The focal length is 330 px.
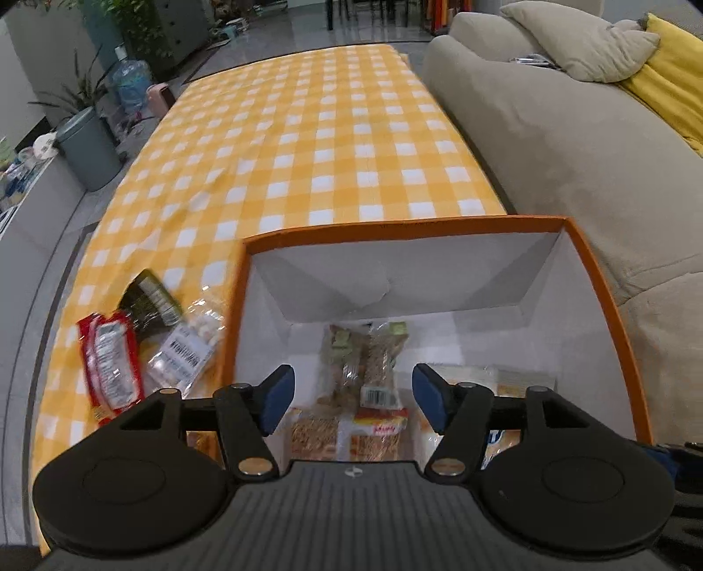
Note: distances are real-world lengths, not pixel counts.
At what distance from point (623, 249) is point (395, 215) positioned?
1.064ft

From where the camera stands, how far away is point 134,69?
1.523 metres

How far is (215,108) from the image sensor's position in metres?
0.560

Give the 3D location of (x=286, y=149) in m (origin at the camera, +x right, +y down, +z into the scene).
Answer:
(-0.093, -0.205, 0.428)

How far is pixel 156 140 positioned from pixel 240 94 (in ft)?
0.668

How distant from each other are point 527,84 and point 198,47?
3.383m

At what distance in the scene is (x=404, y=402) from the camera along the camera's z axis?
21.7cm

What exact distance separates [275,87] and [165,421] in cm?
69.8

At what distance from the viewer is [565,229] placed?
17.8 centimetres

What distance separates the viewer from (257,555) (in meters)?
0.037

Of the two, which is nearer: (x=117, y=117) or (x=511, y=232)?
(x=511, y=232)

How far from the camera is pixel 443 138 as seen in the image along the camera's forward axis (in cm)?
41.2

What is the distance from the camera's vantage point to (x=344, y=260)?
0.675 ft

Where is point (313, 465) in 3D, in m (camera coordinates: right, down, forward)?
(-0.008, 0.035, 0.060)

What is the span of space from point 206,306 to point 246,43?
3.381 meters

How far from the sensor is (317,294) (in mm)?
235

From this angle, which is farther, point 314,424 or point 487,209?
point 487,209

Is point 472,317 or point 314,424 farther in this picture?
point 472,317

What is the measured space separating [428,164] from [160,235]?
347 millimetres

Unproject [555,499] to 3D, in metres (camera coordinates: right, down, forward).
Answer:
(0.038, 0.038, 0.043)

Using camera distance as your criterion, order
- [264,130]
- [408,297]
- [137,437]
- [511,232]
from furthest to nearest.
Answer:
[264,130]
[408,297]
[511,232]
[137,437]

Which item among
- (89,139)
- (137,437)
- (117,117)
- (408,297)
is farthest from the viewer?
(117,117)

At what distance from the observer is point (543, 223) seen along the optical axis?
0.179m
